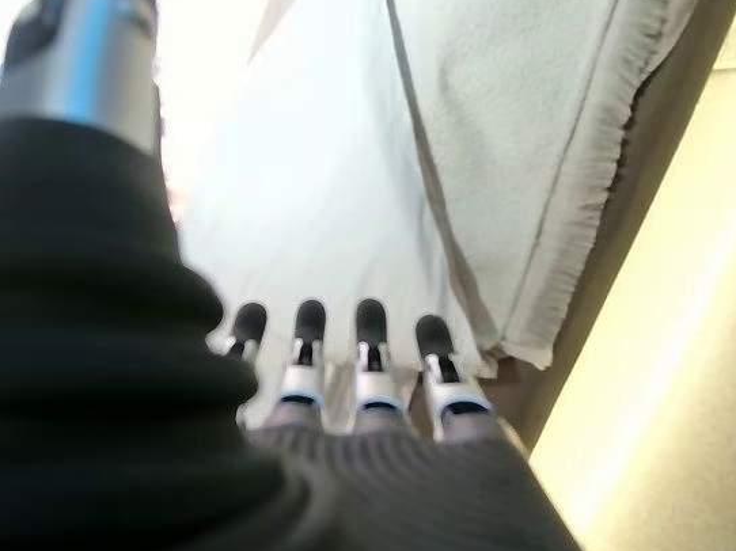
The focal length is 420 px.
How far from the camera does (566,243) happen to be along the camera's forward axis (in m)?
0.54

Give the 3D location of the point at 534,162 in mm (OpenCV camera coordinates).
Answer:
(198, -139, 546)

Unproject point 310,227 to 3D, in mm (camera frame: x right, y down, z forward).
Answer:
(-91, -75, 646)

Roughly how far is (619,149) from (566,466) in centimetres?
40.1

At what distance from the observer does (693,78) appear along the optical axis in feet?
1.77

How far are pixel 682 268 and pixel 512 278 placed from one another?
0.779 ft

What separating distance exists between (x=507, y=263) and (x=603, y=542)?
392 millimetres

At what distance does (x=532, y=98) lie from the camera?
21.47 inches

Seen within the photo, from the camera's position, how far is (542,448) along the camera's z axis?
23.02 inches

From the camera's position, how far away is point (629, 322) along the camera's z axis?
597mm

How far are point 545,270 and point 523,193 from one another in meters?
0.10

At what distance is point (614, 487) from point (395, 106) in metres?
0.58

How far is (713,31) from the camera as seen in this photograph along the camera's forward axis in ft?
1.75

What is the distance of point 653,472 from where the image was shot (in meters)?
0.61

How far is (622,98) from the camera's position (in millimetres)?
518

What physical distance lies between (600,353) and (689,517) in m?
0.20

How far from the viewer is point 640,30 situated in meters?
0.51

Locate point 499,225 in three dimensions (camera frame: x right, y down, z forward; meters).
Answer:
(0.157, -0.062, 0.547)
